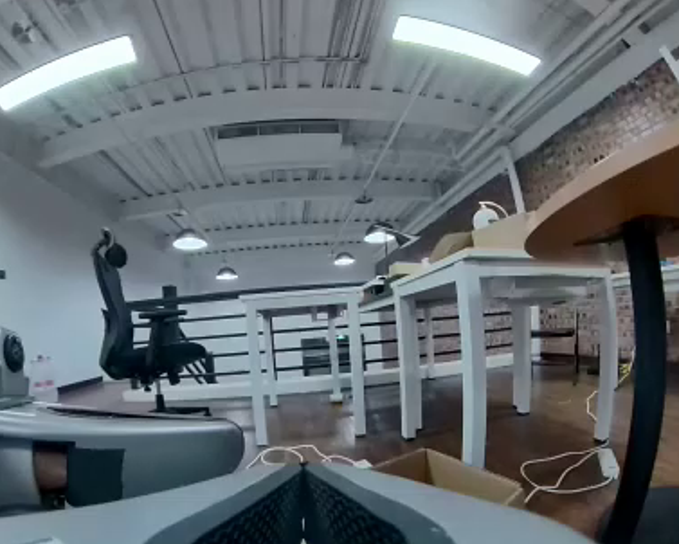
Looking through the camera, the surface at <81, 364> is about 2.55 m away.
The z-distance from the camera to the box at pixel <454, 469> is 0.55 m.
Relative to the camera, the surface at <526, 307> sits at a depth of 1.39 m.
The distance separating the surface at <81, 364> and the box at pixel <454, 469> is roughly 4.32 m.
